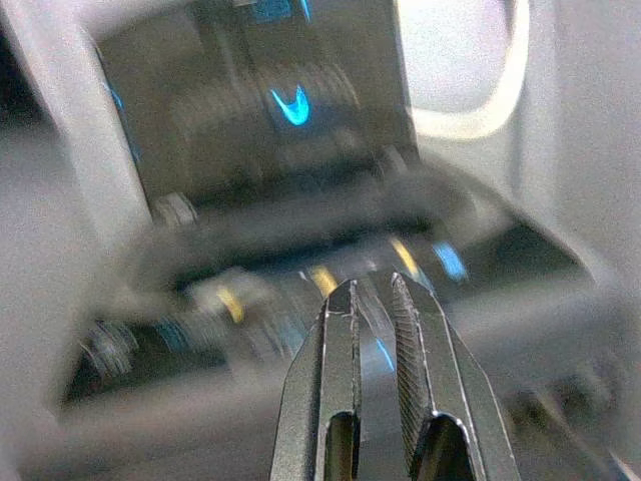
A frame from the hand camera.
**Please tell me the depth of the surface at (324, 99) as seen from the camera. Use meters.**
Around 0.630 m.

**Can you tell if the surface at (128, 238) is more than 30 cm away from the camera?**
Yep.

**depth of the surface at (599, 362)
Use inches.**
Around 12.5 in.

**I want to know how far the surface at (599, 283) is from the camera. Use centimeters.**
Around 33.1 cm.

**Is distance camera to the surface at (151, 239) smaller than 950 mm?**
Yep.

